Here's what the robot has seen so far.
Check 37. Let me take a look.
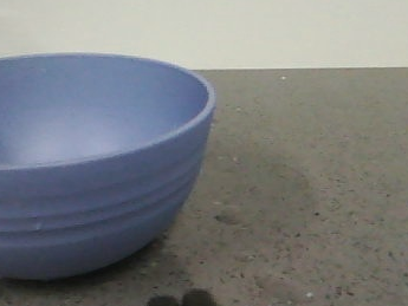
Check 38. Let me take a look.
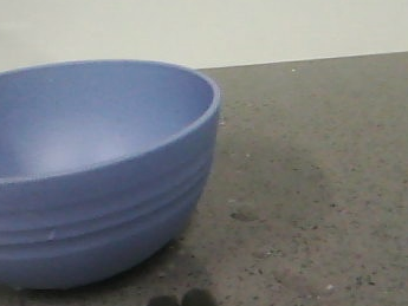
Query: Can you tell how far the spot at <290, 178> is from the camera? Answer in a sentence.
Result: The estimated depth of the spot at <290, 178> from the camera is 0.332 m.
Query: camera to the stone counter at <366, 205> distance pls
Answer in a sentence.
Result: The stone counter at <366, 205> appears at a camera distance of 0.298 m.
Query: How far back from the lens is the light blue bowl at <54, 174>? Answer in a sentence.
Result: The light blue bowl at <54, 174> is at a depth of 0.185 m.
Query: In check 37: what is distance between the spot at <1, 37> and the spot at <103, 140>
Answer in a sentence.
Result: The spot at <1, 37> and the spot at <103, 140> sit about 0.297 m from each other.
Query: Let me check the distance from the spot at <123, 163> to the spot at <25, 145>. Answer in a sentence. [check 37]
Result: The distance from the spot at <123, 163> to the spot at <25, 145> is 0.134 m.
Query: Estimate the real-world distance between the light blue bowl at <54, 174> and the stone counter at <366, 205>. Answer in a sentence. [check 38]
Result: Measured point to point, the light blue bowl at <54, 174> and the stone counter at <366, 205> are 0.174 m apart.
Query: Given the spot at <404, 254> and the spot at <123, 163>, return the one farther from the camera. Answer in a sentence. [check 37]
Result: Checking the spot at <404, 254> against the spot at <123, 163>, the farther from the camera turns out to be the spot at <404, 254>.
